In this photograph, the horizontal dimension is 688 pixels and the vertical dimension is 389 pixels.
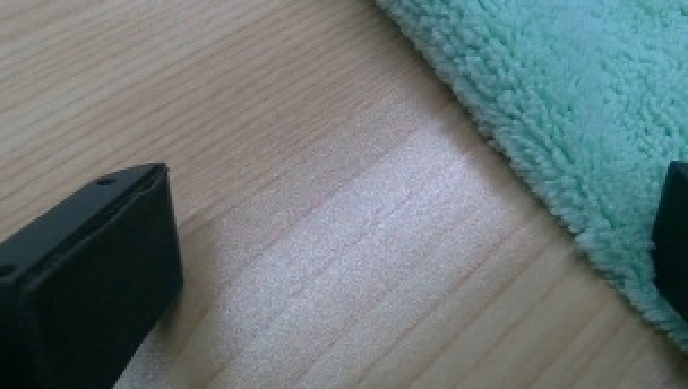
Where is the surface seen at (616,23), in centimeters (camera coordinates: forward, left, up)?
(10.2, -6.0, 3.7)

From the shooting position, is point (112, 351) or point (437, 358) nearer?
point (112, 351)

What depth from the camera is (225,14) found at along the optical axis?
12.4 cm

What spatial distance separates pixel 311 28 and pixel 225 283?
6.5 cm

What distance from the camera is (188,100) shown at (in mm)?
115

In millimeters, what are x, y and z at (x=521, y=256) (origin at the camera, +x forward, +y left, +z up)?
(97, -36, -13)

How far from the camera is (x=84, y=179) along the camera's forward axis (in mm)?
108

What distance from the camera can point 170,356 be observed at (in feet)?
0.306

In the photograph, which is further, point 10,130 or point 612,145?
point 10,130

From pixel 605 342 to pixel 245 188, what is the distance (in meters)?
0.077

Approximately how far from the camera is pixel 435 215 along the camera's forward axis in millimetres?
101

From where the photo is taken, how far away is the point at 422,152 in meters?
0.107

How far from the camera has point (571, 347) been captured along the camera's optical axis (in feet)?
0.293

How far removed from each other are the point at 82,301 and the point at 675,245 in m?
0.089

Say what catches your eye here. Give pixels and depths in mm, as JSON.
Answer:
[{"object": "towel", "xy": [628, 53], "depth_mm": 99}]

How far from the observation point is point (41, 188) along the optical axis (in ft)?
0.354

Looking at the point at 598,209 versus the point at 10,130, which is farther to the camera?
the point at 10,130

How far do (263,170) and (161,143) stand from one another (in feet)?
0.078
